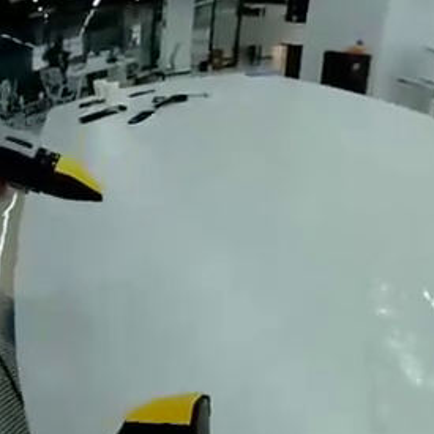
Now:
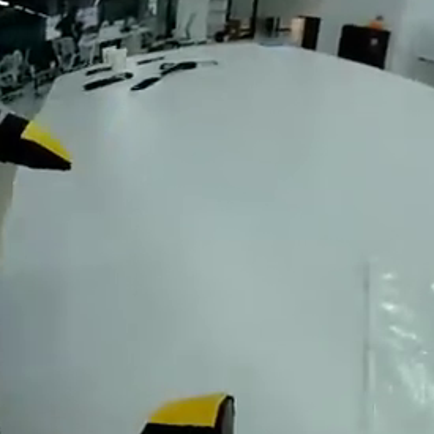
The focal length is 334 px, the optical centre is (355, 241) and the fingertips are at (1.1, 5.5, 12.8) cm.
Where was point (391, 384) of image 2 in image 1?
[393, 382]
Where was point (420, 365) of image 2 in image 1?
[419, 367]
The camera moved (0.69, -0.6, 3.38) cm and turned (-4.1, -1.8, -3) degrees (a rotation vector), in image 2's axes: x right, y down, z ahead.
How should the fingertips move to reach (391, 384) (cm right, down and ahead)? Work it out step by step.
Same point in image 1: (393, 382)
Lens distortion: significant, but it mostly cancels in the depth
Without the rotation = (393, 382) rotated by (4.1, 1.8, 3) degrees = (396, 357)
Disparity in y = 357 - 384 = -27 px
Pixels from centre = 357 - 241 = 116 px
Depth = (focal length * move down - pixels from centre * move ahead) / disparity = (334 * (-0.6) - 116 * 3.38) / (-27) = (-200.4 - 392.08) / (-27) = -592.48 / (-27) = 21.9 cm
Right of the camera: about 2.6 cm
Down from the camera: about 10.1 cm
From the fingertips = (right, down, depth) - fingertips = (2.6, 10.1, 21.9) - (1.1, 5.5, 12.8) = (1.5, 4.6, 9.1) cm
If I closed now, would that point be between the fingertips? no
